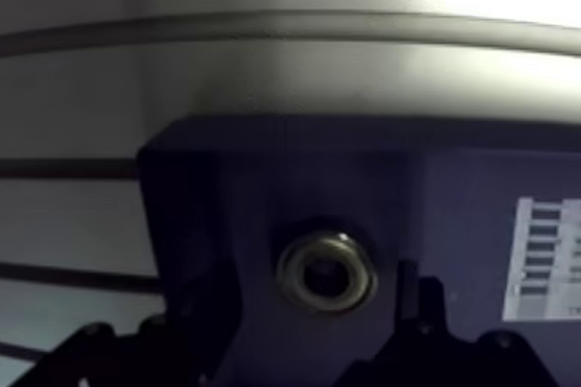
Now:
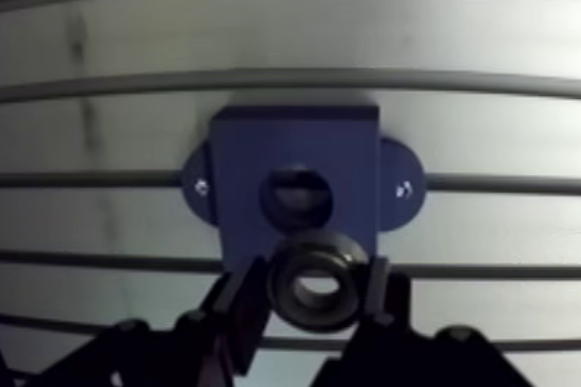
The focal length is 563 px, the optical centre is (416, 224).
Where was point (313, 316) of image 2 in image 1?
moved
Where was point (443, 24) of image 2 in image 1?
out of view
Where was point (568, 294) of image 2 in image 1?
[15, 296]
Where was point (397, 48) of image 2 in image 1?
out of view
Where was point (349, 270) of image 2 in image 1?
moved
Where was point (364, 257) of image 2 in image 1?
moved
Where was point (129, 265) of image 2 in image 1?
out of view
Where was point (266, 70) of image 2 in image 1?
out of view
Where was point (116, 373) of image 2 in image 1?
on the gripper
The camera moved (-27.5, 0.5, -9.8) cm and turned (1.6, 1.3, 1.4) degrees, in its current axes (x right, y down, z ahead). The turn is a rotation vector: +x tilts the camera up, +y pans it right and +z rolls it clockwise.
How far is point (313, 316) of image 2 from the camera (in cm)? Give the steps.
Match in image 1: it moved, so can't triangulate
Estimated depth ≈ 17.5 cm
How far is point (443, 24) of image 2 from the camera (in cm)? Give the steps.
Match in image 1: out of view, so can't triangulate
Estimated depth ≈ 23.8 cm
